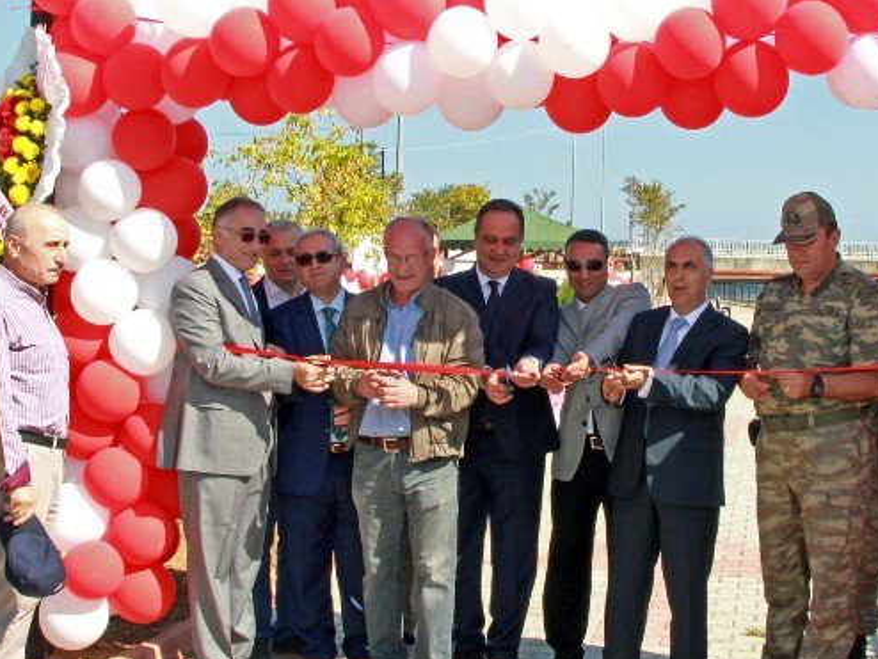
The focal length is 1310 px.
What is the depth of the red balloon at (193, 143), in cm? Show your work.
Edges: (194, 118), (194, 162)
Actual size ≈ 20.2 cm
Size in pixels = 162 − 118 = 44 px
Depth = focal length × actual size ÷ size in pixels = 1310 × 20.2 ÷ 44 = 601.4 cm
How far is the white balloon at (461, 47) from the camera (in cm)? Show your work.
Edges: (461, 6), (461, 79)
Actual size ≈ 28.8 cm
Size in pixels = 79 − 6 = 73 px
Depth = focal length × actual size ÷ size in pixels = 1310 × 28.8 ÷ 73 = 516.8 cm
